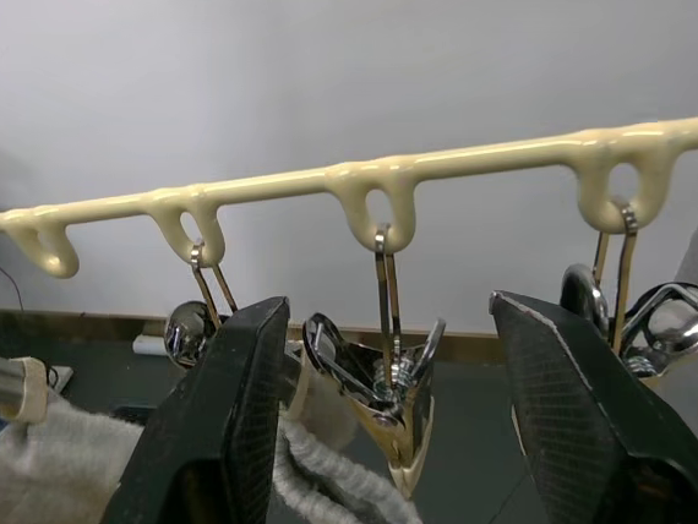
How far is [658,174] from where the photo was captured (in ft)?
0.40

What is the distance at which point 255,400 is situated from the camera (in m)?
0.07

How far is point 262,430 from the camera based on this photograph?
78mm

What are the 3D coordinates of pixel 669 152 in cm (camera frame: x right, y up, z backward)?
(8.1, 2.8, -11.9)

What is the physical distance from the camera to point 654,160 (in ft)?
0.39

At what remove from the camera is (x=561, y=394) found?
75 millimetres

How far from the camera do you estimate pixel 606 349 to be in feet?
0.24

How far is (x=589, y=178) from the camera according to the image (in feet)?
0.41

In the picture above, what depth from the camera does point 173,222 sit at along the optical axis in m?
0.15
